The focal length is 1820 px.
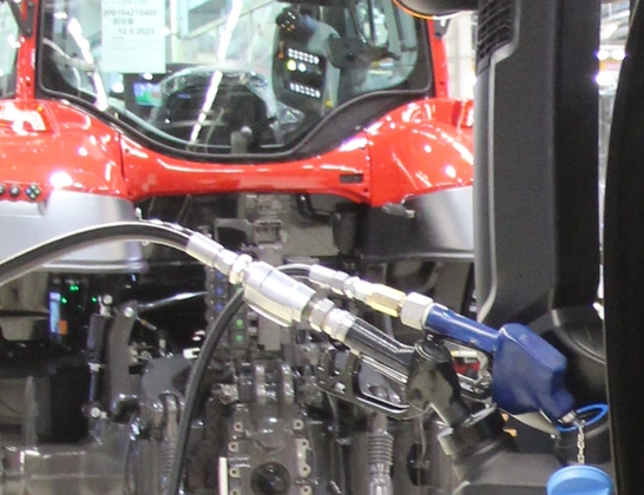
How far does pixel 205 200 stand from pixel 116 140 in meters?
0.40

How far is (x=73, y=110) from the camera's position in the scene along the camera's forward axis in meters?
5.31

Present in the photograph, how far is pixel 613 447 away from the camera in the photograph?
212 centimetres

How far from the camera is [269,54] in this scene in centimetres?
552

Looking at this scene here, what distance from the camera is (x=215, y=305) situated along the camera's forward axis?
490cm

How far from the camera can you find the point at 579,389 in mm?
2391

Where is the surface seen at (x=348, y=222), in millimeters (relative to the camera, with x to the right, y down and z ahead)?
(80, -76, 5487)

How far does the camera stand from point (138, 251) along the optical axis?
16.4 feet

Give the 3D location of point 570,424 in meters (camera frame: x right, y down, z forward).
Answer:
(0.32, 0.23, 2.34)

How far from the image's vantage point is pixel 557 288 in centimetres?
246

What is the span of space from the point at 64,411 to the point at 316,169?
1.06 m

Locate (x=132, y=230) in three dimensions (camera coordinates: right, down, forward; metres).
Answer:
(-0.35, -0.03, 3.34)

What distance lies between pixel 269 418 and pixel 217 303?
1.13 ft

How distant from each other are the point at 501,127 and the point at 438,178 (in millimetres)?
2802

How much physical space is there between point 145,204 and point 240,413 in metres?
0.92

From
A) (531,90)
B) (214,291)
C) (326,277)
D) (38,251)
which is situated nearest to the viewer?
(531,90)

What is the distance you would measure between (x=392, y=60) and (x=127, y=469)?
1.58m

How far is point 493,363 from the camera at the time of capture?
2.41m

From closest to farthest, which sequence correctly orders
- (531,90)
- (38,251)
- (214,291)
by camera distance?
1. (531,90)
2. (38,251)
3. (214,291)

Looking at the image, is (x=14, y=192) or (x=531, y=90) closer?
(x=531, y=90)

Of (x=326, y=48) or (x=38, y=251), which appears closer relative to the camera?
(x=38, y=251)

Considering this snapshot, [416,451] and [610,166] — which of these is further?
[416,451]

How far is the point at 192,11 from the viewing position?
216 inches
